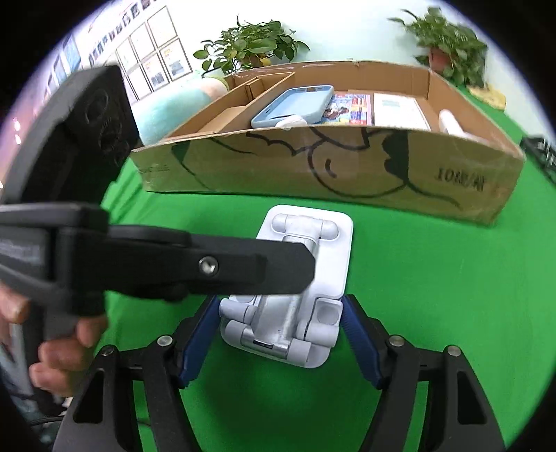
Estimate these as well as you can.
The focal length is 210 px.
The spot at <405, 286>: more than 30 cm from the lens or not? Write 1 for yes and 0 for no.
0
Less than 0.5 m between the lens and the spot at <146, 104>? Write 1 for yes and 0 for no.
1
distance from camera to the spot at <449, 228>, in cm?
about 12.9 cm
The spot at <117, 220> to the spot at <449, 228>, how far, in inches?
about 14.3 in
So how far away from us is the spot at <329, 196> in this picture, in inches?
about 6.2 in
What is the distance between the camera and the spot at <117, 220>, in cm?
about 22.5 cm
